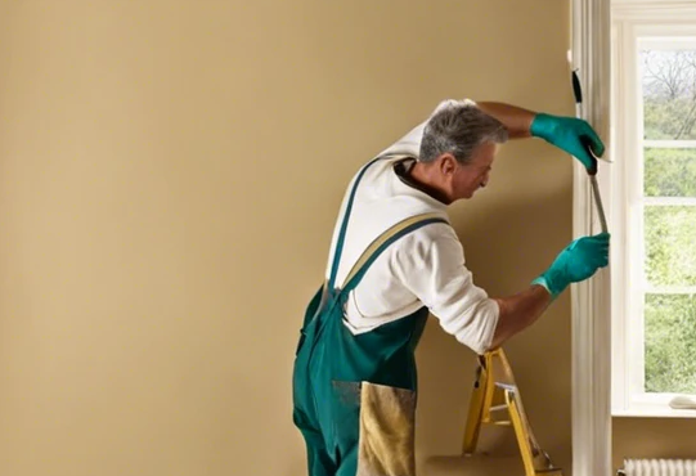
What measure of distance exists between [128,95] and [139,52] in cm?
16

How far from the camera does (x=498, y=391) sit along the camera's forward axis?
13.5 ft

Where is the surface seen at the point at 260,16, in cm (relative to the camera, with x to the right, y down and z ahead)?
(-30, -75, 436)

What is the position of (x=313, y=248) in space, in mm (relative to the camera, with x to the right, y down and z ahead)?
(-118, 37, 4299)

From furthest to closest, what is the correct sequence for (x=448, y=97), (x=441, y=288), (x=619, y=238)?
1. (x=619, y=238)
2. (x=448, y=97)
3. (x=441, y=288)

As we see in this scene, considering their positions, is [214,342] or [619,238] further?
[619,238]

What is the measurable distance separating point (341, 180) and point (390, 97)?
1.06ft

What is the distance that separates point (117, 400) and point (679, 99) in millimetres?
2619

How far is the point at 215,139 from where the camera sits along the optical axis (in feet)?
14.3

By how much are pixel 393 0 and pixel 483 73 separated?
1.28 feet

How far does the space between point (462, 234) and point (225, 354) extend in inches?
35.2

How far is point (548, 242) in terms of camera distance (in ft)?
13.9

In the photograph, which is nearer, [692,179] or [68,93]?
[68,93]

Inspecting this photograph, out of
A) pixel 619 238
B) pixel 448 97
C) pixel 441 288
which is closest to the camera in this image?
pixel 441 288

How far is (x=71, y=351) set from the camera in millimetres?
4384

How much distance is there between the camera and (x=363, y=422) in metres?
3.61

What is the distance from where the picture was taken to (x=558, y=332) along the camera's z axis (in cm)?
421

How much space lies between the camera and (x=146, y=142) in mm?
4387

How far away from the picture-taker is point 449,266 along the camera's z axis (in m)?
3.54

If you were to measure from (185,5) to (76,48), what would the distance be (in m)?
0.41

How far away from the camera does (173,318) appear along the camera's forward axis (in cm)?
435

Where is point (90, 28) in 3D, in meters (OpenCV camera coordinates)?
(-0.89, -0.72, 4.42)
